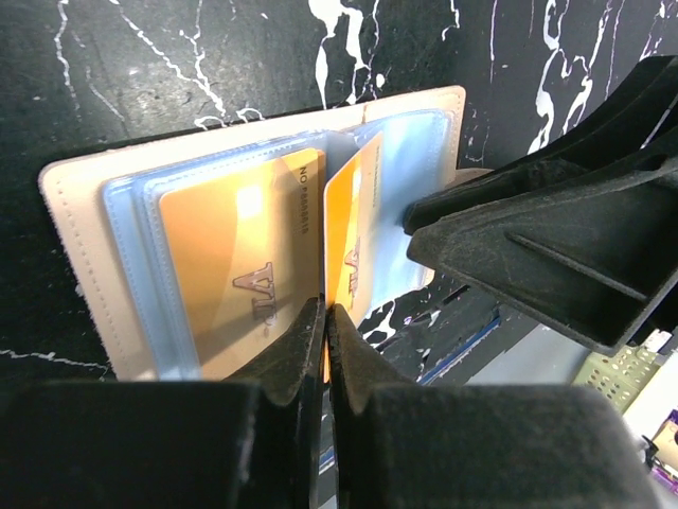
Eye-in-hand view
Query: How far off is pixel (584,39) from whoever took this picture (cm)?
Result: 23
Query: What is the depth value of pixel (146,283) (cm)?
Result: 12
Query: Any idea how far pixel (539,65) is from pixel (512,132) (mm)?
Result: 34
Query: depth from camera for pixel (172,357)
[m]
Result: 0.14
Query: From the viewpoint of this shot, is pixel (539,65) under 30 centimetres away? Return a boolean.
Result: true
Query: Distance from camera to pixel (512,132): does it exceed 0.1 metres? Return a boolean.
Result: true
